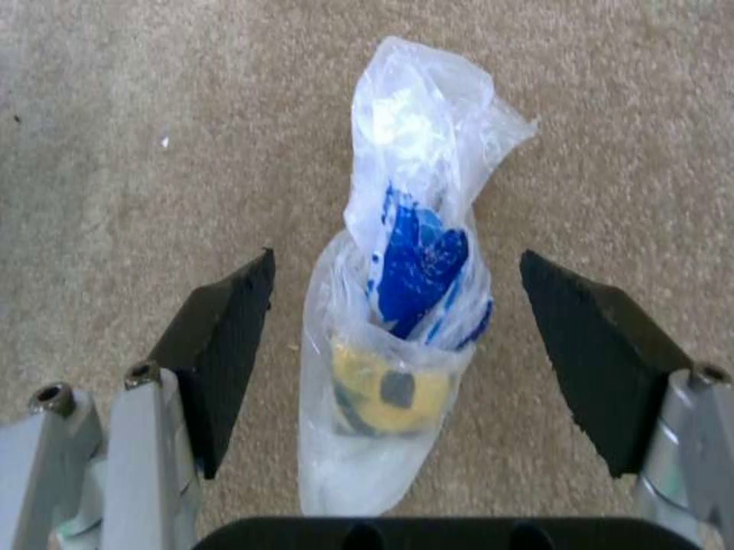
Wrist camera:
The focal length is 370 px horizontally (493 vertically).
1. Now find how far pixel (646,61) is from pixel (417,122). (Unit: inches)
It's about 6.5 inches.
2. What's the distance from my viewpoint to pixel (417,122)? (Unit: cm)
Roughly 15.4 centimeters from the viewpoint.
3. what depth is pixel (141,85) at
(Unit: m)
Roughly 0.269 meters.
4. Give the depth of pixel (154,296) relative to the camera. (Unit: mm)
It's about 228 millimeters away.
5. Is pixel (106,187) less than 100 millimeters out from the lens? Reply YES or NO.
NO.
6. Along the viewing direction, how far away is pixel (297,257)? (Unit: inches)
8.7 inches, roughly.
